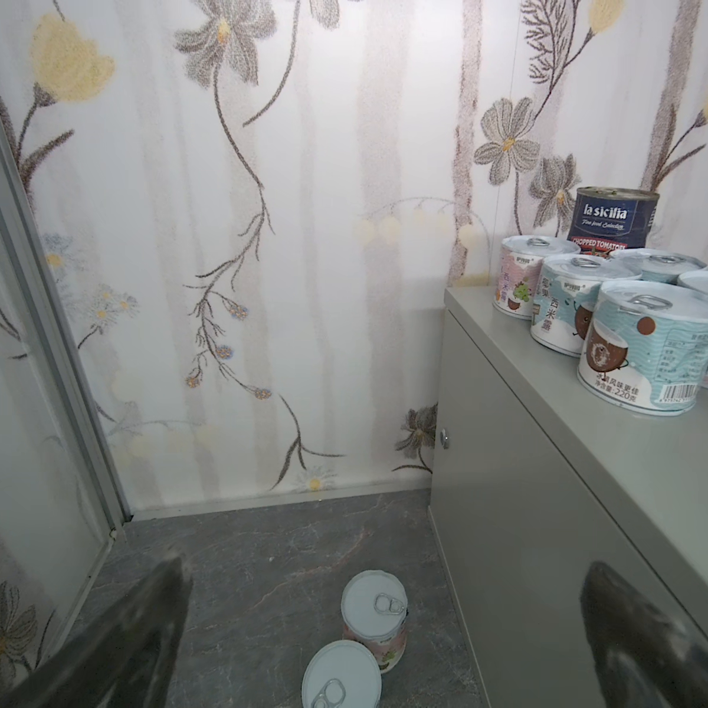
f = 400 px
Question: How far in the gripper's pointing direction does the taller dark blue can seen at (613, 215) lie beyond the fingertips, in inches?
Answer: Estimated 12.9 in.

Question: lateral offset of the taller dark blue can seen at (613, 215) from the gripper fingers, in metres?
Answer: Approximately 0.225 m to the right.

